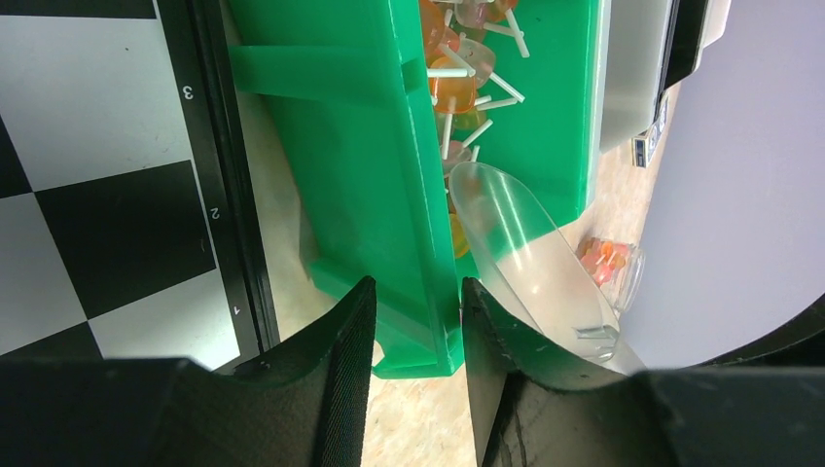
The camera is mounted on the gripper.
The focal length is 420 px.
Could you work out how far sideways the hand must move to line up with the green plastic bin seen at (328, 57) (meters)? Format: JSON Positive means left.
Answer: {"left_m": 0.022}
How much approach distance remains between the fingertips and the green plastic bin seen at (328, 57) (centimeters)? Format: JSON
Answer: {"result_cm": 1.7}
